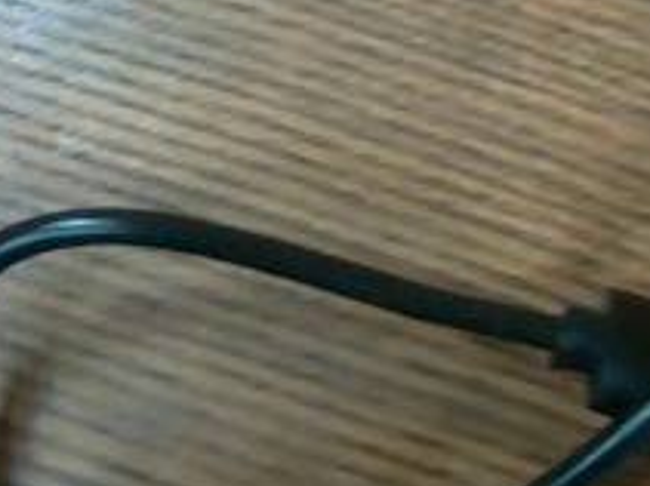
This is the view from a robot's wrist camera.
**Give me the depth of the surface at (485, 63).**
4.1 inches

**Depth estimate for the surface at (97, 438), please.**
4.3 inches

**If you stretched a string from the surface at (485, 63) straight to the surface at (605, 161), how long would it be?**
0.6 inches

**More than 7 inches between the camera and the surface at (589, 115)? (Y/N)**
N

**In this picture, how far from the camera is the surface at (605, 161)?**
4.0 inches

